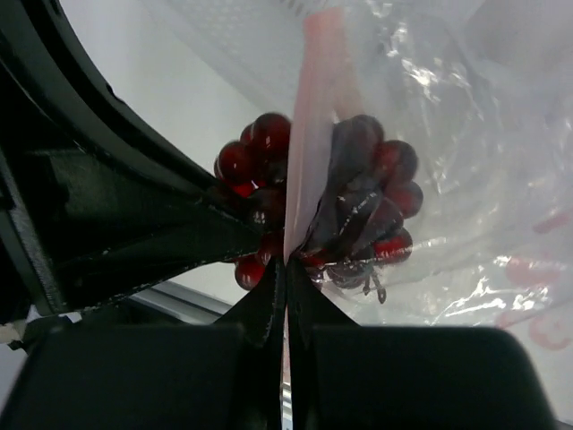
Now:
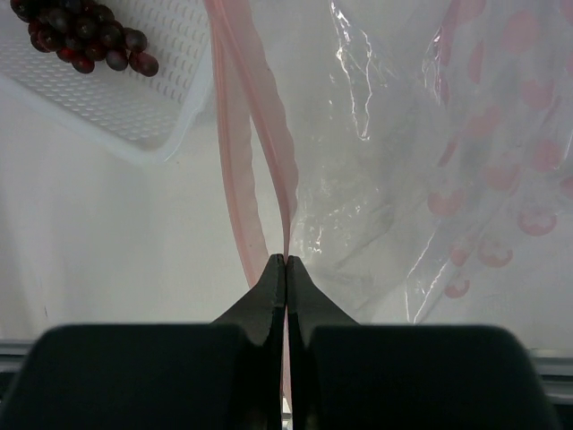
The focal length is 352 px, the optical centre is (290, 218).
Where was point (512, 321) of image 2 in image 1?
out of view
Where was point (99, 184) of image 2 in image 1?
[215, 121]
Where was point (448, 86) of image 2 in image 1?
out of view
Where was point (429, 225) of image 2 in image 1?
out of view
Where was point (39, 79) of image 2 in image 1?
out of view
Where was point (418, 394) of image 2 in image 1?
on the gripper
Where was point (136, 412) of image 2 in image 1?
on the gripper
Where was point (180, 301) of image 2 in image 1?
hidden
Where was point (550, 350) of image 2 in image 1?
out of view
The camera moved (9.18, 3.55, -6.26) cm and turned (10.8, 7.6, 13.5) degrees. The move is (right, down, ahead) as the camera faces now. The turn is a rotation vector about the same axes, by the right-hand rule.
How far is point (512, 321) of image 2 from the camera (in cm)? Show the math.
Same point in image 1: out of view, so can't triangulate
Depth by eye ≈ 32.0 cm
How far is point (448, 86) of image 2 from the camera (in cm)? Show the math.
Same point in image 1: out of view, so can't triangulate
Depth by eye ≈ 29.7 cm
